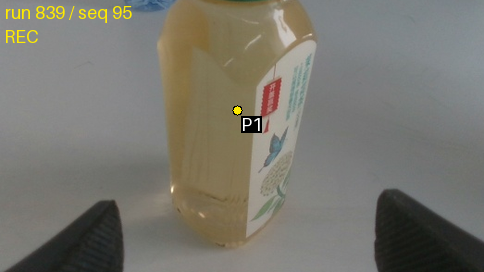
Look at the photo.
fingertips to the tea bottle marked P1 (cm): 6.7
